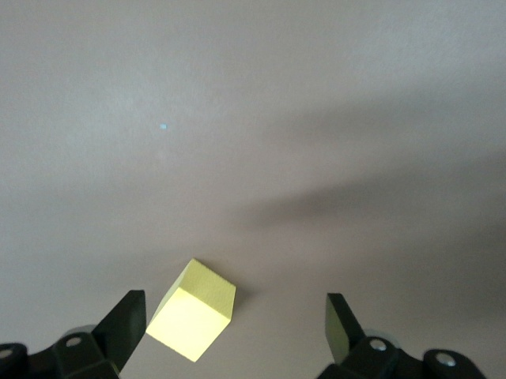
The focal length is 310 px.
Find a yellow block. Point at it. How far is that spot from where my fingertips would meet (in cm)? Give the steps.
Where the fingertips would meet: pixel (236, 308), depth ≈ 16.4 cm
Yellow block: pixel (193, 310), depth ≈ 28.9 cm
Forward = object depth − fingertip depth = 28.9 − 16.4 = 12.5 cm
Right of the fingertips ≈ -4.9 cm
Down from the fingertips ≈ 5.0 cm
Straight-line distance = √(forward² + right² + down²) = √(12.5² + (-4.9)² + 5.0²) = 14.3 cm
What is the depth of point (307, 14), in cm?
27.6
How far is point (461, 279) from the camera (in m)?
0.339
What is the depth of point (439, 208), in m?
0.319
